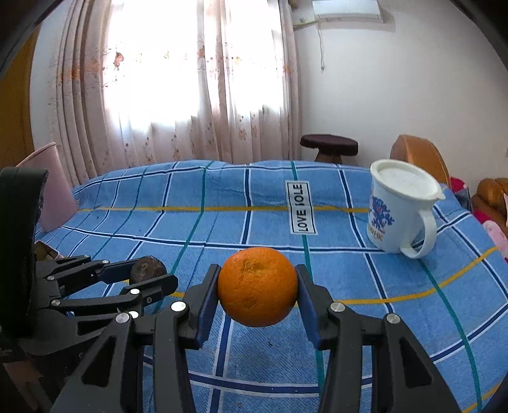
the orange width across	4.2 centimetres
